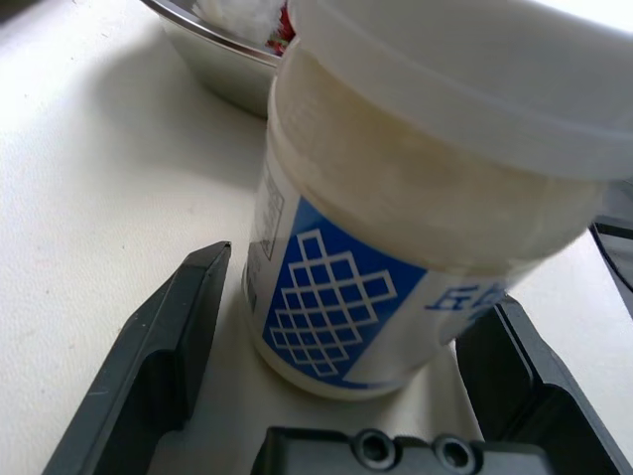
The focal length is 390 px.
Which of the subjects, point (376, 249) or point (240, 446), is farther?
point (240, 446)

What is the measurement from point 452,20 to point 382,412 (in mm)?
87

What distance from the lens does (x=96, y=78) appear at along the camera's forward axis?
16.8 cm

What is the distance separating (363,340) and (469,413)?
4.6cm

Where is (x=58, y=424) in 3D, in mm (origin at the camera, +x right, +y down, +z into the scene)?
(-55, 40, 81)

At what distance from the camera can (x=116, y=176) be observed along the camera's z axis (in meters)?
0.133

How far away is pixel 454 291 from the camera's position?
0.065 metres

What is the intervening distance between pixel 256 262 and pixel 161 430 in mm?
37

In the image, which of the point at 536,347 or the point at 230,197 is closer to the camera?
the point at 536,347

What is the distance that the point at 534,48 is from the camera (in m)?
0.041

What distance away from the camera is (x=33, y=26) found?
181 mm

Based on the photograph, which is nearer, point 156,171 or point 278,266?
point 278,266

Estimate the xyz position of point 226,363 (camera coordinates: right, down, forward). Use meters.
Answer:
(-0.022, 0.031, 0.096)

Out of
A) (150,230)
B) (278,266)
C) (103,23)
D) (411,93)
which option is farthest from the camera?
(103,23)

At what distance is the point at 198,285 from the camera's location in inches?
3.06

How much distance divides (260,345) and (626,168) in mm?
77

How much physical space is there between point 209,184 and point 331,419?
0.088m

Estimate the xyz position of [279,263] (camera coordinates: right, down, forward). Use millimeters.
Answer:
(-7, 5, 72)

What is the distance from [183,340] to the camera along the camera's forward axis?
0.068m

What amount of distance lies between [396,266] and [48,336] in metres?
0.085

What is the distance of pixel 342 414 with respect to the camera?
0.094 m

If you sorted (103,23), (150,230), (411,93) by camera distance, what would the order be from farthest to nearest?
(103,23)
(150,230)
(411,93)

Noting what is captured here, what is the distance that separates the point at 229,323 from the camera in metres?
0.103
